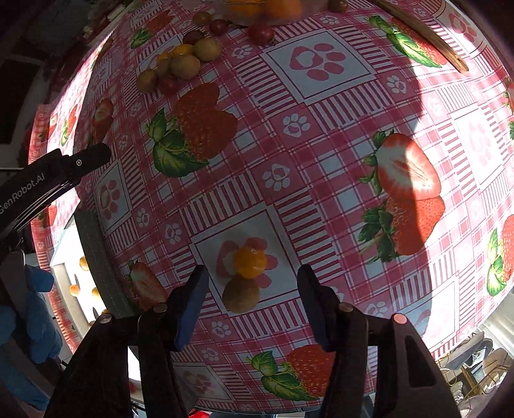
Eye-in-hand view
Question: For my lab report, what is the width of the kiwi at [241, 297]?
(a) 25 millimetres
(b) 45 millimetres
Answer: a

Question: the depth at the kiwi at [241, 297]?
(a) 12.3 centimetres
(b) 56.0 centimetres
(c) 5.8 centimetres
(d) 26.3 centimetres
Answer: a

